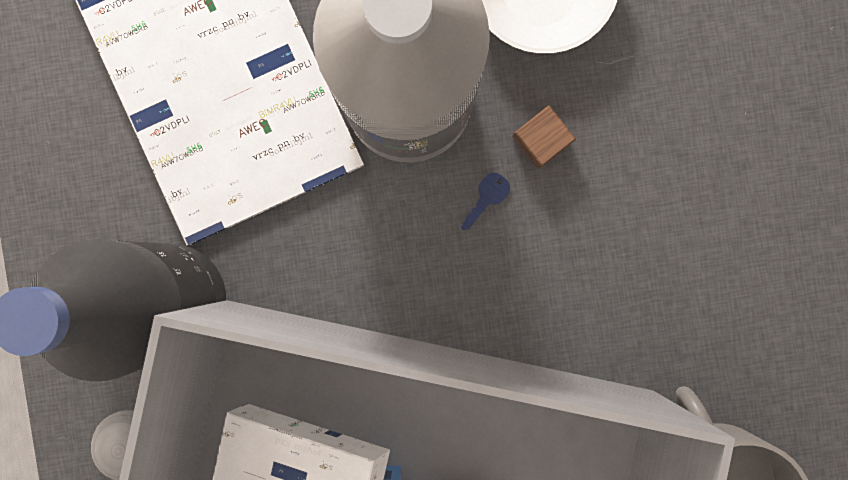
| the cube at 543,137 z distance from camera | 796 mm |
| the bottle at 403,70 camera distance | 555 mm |
| Euclidean distance the surface at 74,129 to the bottle at 403,70 | 358 mm |
| depth of the key at 488,196 | 822 mm |
